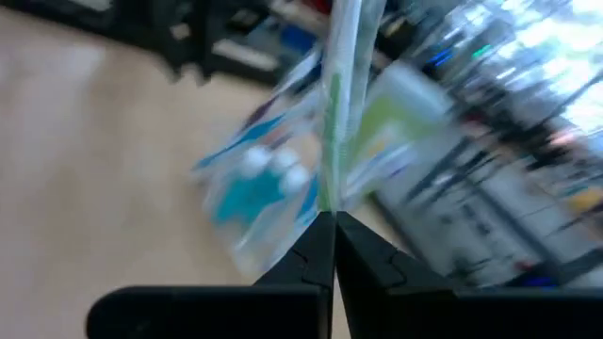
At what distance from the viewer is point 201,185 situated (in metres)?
0.360

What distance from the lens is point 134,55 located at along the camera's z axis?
487 millimetres

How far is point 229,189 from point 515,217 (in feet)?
9.643

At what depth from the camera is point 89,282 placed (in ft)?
0.743

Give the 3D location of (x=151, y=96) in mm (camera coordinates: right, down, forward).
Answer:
(-215, -107, 431)

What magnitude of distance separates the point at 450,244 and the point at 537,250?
0.617 meters

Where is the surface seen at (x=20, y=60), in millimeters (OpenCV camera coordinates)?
(-326, -128, 349)

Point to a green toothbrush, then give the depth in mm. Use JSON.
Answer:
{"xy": [341, 104], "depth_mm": 109}

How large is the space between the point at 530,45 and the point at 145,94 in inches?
147.74

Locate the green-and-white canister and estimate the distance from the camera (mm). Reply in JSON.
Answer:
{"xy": [400, 119], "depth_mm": 409}

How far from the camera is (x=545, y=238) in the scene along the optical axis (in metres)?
2.394

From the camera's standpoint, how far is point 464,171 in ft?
9.449

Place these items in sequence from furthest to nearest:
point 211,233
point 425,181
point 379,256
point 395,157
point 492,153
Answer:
1. point 425,181
2. point 492,153
3. point 211,233
4. point 395,157
5. point 379,256

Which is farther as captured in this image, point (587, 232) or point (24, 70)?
point (587, 232)

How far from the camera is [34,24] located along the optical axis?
1.342 ft

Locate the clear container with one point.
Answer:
(273, 192)

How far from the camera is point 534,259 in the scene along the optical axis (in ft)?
7.490

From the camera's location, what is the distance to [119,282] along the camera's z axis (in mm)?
238

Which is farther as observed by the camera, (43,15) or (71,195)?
(43,15)

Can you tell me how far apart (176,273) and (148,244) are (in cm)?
3.7
